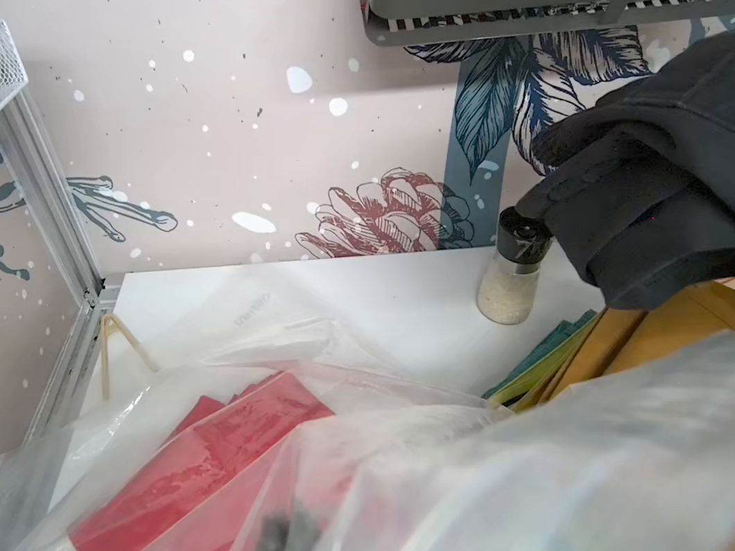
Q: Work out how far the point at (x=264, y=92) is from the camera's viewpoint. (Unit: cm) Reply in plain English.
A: From where the picture was taken, the point at (x=264, y=92) is about 57.5 cm away.
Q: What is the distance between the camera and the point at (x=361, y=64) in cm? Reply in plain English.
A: In this image, the depth of the point at (x=361, y=64) is roughly 58.2 cm.
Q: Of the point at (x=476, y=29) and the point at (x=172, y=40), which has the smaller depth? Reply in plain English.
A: When the point at (x=476, y=29) and the point at (x=172, y=40) are compared by distance to the camera, the closer is the point at (x=476, y=29).
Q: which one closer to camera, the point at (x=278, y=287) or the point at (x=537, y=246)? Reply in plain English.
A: The point at (x=278, y=287) and the point at (x=537, y=246) differ in depth, and the closer of them is the point at (x=537, y=246).
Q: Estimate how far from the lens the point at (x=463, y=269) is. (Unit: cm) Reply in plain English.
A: Seen from the camera, the point at (x=463, y=269) lies at a depth of 69.5 cm.
